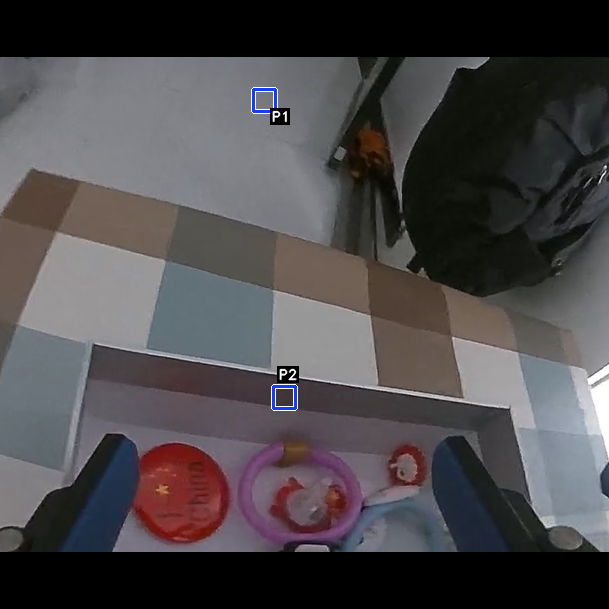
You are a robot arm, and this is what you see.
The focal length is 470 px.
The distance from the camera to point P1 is 125 centimetres.
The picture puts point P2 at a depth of 18 centimetres.
